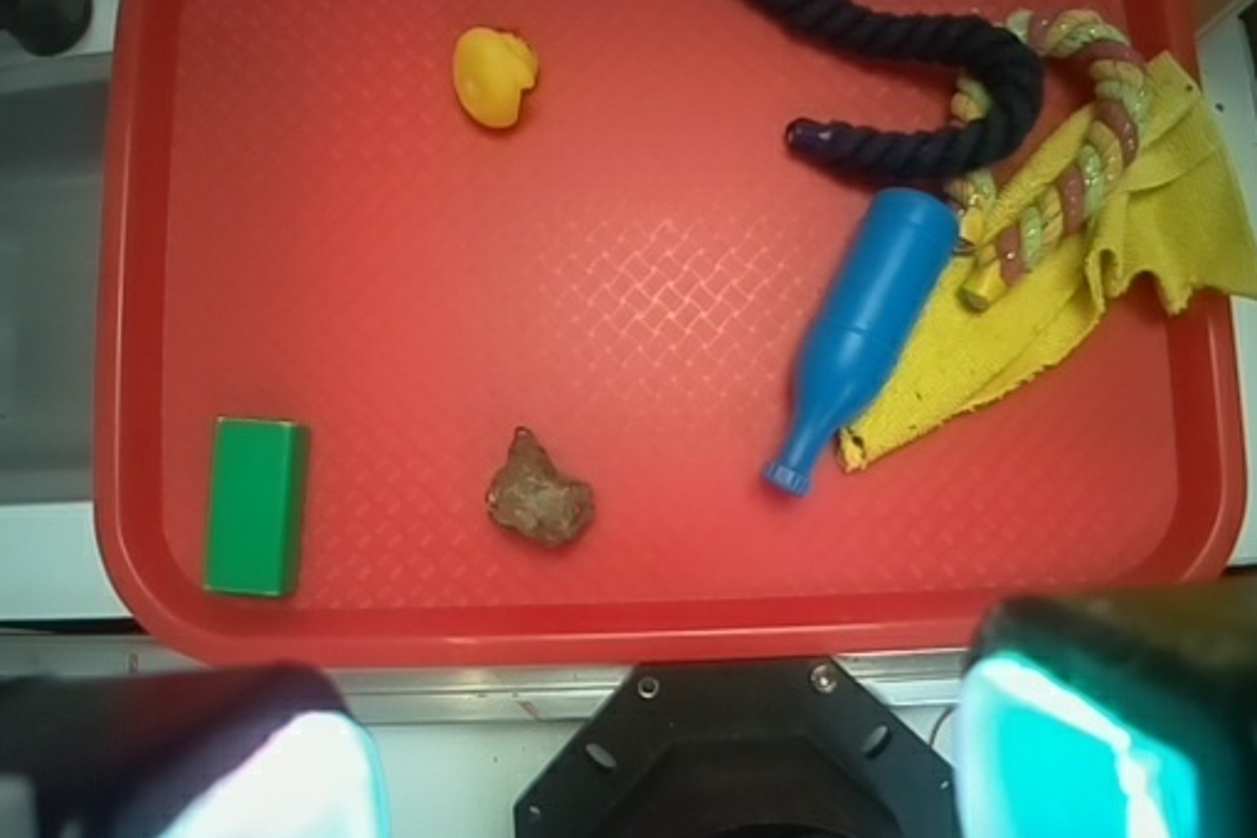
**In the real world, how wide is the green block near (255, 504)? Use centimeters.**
3.1 centimeters

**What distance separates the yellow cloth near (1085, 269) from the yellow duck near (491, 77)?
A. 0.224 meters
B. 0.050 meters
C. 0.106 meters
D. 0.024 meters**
A

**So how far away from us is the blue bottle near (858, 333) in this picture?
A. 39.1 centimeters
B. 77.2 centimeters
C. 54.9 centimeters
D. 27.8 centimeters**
D

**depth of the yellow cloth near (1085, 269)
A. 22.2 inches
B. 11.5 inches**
B

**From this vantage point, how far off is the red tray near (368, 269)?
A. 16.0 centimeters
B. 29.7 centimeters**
B

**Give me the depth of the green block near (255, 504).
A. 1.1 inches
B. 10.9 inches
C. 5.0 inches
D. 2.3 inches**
B

